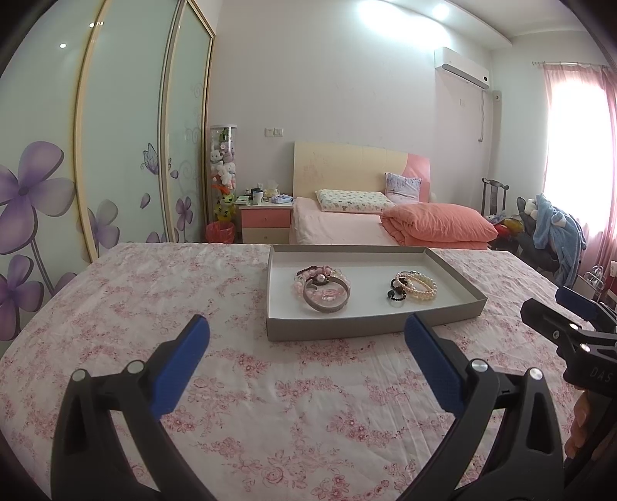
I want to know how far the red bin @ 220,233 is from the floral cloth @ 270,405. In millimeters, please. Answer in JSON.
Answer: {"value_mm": 1910}
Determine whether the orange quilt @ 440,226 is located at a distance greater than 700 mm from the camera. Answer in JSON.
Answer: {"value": true}
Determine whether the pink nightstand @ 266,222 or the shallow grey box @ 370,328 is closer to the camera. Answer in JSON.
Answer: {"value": "shallow grey box"}
